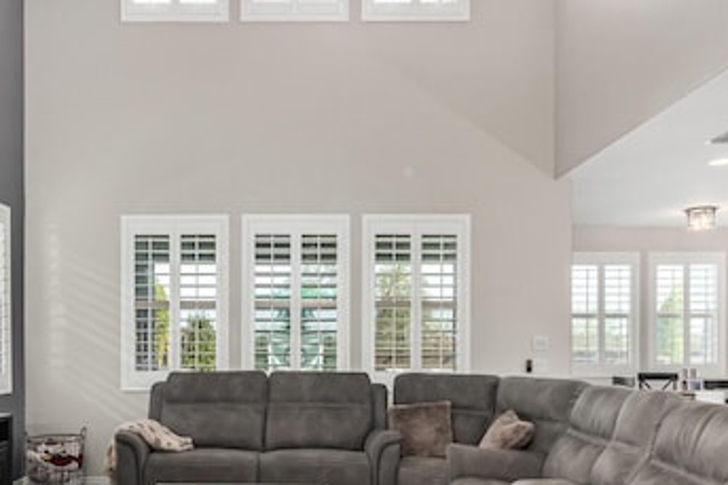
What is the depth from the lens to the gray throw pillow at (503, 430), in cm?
436.3
